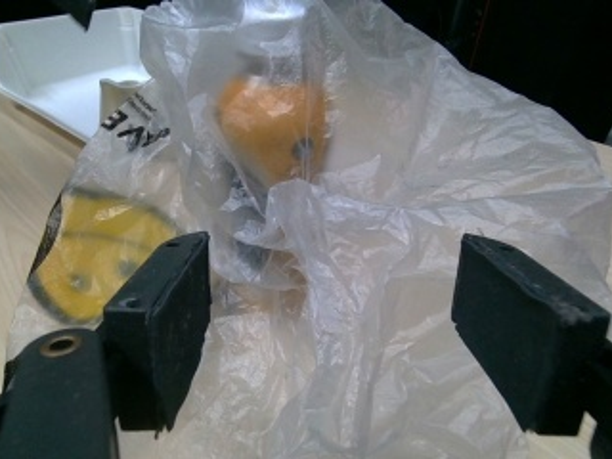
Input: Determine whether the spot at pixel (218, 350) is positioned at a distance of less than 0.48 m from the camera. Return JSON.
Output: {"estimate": true}
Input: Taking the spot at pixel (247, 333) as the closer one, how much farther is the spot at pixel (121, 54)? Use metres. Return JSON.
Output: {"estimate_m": 0.358}
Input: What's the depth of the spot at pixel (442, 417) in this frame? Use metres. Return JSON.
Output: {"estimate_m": 0.198}
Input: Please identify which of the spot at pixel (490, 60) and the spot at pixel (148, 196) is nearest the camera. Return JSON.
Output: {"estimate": "spot at pixel (148, 196)"}
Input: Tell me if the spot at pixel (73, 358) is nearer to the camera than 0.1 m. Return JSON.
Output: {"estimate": true}
